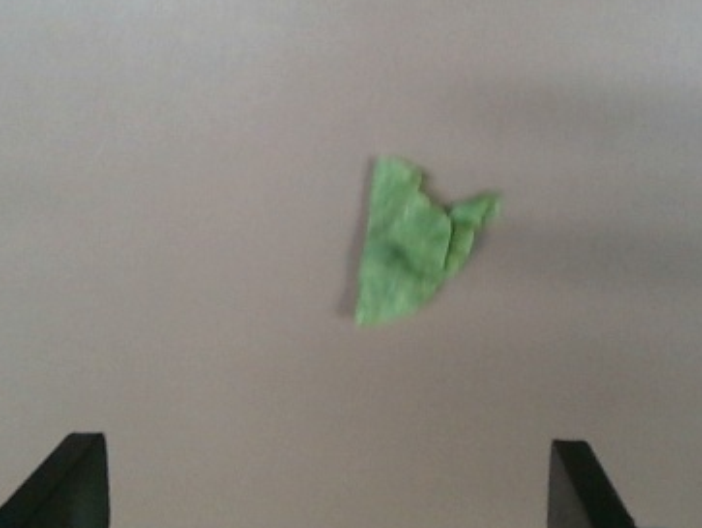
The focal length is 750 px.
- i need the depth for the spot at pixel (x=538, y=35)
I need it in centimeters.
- ~49 cm
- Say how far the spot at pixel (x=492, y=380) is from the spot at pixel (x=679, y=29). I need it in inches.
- ~11 in
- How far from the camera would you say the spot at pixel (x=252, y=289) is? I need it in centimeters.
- ~55 cm
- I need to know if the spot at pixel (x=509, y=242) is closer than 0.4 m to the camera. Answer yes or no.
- No
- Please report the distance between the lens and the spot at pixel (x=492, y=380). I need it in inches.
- ~22 in
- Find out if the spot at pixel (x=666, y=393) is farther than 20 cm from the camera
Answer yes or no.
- Yes
